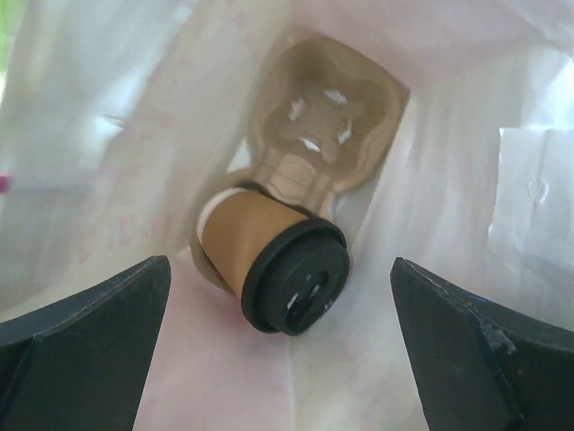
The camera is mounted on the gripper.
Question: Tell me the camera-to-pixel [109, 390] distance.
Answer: Looks like 0.099 m.

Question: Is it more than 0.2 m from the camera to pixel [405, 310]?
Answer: No

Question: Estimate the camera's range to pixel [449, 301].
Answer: About 0.100 m from the camera.

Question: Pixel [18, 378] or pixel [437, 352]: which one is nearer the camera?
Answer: Pixel [18, 378] is closer to the camera.

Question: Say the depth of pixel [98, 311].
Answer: 0.093 m.

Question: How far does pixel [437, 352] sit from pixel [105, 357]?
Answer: Looks like 0.087 m.

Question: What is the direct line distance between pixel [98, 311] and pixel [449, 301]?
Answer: Around 0.088 m, point to point.

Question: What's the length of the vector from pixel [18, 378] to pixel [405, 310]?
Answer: Around 0.110 m, point to point.

